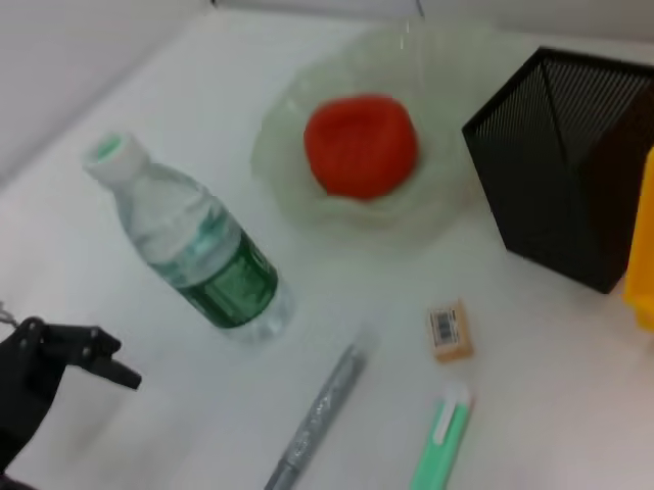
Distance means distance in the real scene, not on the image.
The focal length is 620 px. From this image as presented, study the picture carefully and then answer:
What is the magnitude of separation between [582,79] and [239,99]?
0.433m

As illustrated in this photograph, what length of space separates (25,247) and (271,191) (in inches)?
12.04

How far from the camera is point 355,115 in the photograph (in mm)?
466

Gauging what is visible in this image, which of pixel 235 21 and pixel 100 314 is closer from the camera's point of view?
pixel 100 314

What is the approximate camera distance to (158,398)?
1.475ft

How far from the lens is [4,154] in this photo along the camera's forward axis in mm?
793

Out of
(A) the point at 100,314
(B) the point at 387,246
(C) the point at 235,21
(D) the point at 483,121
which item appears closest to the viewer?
(D) the point at 483,121

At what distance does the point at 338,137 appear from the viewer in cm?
47.2

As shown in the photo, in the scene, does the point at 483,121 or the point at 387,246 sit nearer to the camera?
the point at 483,121

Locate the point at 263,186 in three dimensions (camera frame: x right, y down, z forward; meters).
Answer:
(-0.065, -0.055, 0.566)

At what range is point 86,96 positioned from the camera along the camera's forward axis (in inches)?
32.50

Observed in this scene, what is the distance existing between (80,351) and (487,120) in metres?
0.262

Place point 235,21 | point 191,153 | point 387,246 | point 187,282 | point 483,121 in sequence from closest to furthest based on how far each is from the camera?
point 483,121 → point 187,282 → point 387,246 → point 191,153 → point 235,21

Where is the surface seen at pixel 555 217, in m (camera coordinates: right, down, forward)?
(0.117, -0.015, 0.329)

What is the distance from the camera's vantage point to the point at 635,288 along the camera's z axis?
0.925 ft

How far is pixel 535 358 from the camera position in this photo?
13.78 inches

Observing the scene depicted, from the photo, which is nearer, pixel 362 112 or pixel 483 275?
pixel 483 275

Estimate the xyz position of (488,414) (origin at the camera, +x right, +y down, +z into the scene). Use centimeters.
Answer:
(8.5, 9.2, 34.1)

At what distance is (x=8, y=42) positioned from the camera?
0.745m

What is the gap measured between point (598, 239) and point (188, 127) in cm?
49.8

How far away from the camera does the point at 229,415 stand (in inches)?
16.23

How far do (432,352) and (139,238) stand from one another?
19.0cm

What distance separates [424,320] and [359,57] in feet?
0.858
